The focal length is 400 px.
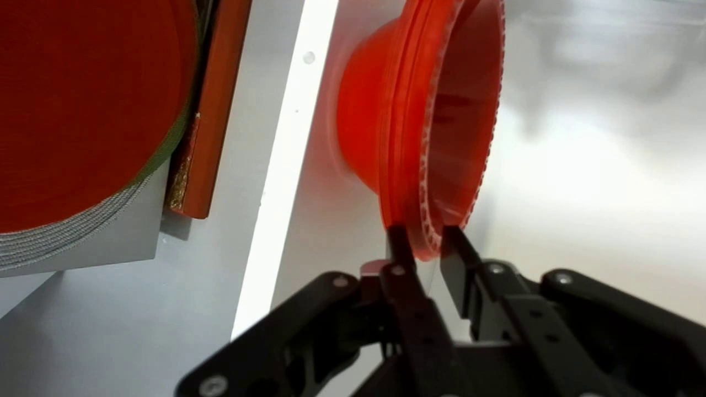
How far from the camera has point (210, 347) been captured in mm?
629

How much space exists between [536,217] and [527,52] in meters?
0.17

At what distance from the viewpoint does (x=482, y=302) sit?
0.12 meters

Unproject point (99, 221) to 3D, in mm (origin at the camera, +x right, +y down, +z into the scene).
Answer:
(-323, 26, 509)

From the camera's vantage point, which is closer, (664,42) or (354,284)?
(354,284)

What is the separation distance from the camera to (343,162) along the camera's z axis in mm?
222

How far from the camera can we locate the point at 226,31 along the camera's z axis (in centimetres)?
59.9

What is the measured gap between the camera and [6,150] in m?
0.40

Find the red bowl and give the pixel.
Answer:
(369, 104)

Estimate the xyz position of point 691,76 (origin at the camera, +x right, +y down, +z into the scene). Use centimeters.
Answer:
(30.1, -11.2, 36.4)

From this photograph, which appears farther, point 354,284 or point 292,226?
point 292,226

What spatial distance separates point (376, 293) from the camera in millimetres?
124

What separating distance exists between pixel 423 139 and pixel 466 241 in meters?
0.04

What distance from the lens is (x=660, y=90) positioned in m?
0.37

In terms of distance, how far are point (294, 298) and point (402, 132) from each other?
7.9 cm

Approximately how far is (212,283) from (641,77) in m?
0.60

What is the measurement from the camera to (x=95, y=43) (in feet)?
1.47

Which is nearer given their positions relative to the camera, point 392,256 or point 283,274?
point 392,256
